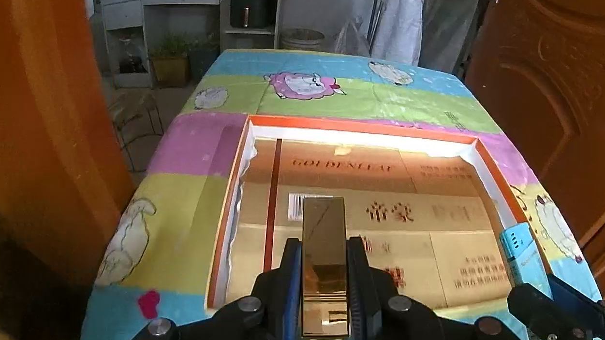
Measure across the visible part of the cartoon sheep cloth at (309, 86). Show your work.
Real span ≈ 11.5 cm
Opposite edges: (271, 84), (340, 88)
Span in the image = √((340 − 271)² + (88 − 84)²) = 69 px
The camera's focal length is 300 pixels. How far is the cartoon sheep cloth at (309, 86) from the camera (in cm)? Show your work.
Distance from the camera = focal length × real span / span in the image = 300 × 11.5 / 69 = 50.0 cm
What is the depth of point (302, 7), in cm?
180.2
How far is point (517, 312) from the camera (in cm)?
11.6
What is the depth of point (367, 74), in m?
0.540
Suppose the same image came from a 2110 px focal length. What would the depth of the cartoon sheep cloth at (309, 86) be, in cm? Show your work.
Distance from the camera = focal length × real span / span in the image = 2110 × 11.5 / 69 = 351.7 cm
